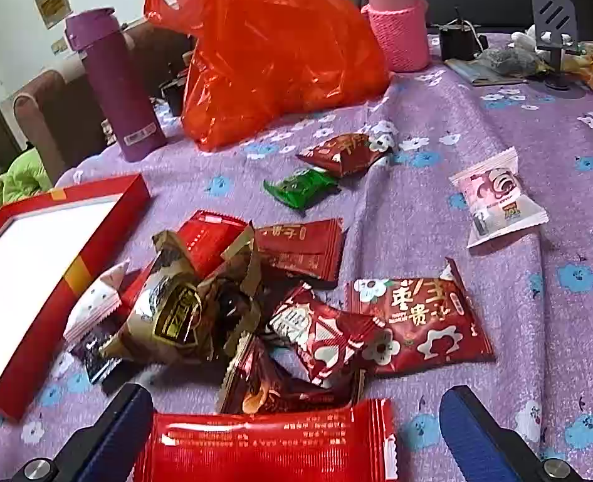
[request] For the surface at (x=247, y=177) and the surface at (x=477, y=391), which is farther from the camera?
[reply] surface at (x=247, y=177)
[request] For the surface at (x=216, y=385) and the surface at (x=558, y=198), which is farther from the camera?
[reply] surface at (x=558, y=198)
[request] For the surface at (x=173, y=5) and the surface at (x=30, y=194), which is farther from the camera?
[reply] surface at (x=30, y=194)
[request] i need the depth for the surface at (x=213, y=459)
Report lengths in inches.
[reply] 5.3
